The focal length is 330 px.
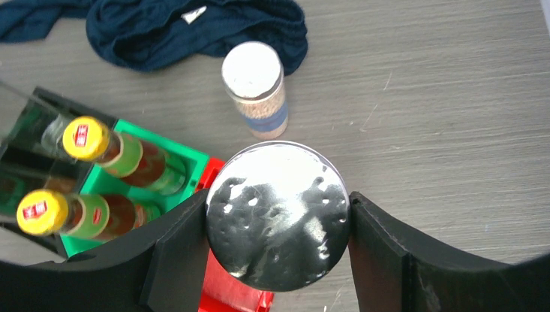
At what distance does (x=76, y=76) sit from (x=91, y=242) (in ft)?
0.84

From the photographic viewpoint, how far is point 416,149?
42.7cm

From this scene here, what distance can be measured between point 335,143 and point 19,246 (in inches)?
17.61

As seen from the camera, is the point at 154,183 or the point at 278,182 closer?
the point at 278,182

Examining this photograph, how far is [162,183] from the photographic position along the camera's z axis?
0.38 meters

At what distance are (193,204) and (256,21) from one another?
340 mm

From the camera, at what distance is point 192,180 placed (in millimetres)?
364

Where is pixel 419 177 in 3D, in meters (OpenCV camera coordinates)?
(0.190, 0.028, 0.418)

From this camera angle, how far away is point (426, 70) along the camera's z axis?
452 mm

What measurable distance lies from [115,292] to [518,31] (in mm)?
582

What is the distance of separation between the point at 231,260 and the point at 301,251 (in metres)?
0.03

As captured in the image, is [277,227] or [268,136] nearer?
[277,227]

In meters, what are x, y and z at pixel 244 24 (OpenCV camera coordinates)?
(-0.039, -0.172, 0.426)

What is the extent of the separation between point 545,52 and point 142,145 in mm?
543

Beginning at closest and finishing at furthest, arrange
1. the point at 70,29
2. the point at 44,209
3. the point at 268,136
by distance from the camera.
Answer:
the point at 44,209 < the point at 268,136 < the point at 70,29

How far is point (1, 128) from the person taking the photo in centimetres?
31.3

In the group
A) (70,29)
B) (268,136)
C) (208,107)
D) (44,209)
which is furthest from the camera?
(70,29)

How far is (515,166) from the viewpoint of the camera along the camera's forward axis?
0.41 metres

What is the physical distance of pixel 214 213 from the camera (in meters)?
0.12

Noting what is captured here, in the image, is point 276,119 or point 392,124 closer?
point 276,119

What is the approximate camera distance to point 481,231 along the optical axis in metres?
0.40

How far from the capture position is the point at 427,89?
0.45 meters

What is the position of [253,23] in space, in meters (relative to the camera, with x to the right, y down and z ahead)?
(-0.027, -0.167, 0.412)
